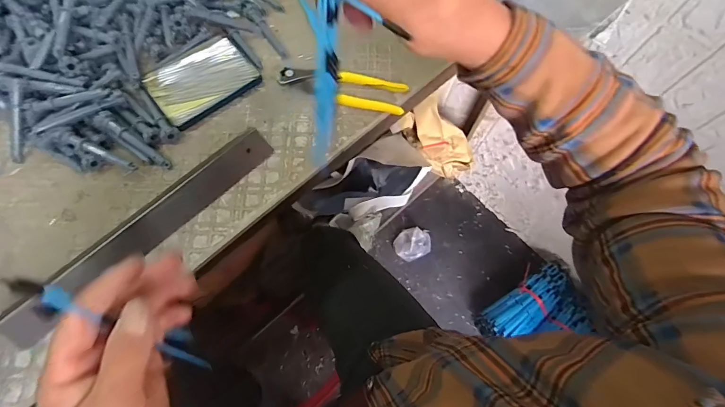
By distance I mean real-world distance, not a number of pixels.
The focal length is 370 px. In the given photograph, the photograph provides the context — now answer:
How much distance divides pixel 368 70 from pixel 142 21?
0.30m

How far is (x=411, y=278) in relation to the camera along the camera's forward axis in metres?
1.16

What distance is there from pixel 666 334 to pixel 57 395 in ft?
1.10

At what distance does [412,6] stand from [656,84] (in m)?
0.61

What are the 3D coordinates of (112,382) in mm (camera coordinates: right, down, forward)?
(-136, 97, 202)

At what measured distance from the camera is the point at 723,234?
238 millimetres

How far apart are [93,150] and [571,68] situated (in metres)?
0.48

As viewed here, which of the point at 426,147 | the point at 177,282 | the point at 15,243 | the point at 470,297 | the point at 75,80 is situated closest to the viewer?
the point at 177,282

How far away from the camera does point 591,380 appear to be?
21.6 cm

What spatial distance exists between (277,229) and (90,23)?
72.0 cm

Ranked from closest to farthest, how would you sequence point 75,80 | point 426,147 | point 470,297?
point 75,80
point 426,147
point 470,297

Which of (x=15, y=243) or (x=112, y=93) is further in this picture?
(x=112, y=93)

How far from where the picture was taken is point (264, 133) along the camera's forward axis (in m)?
0.46

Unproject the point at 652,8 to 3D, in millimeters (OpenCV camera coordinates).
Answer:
(428, -288, 547)

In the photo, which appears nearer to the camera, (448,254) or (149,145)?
(149,145)

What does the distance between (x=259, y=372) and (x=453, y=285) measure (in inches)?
24.36

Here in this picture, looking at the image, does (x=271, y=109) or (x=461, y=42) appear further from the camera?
(x=271, y=109)

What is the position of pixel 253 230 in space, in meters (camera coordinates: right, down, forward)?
(-0.131, 0.033, 0.445)

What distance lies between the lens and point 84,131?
17.37 inches

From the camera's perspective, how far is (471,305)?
112.5 cm

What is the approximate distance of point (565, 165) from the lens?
294mm

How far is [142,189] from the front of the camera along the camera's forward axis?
17.15 inches

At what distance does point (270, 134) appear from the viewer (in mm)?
463
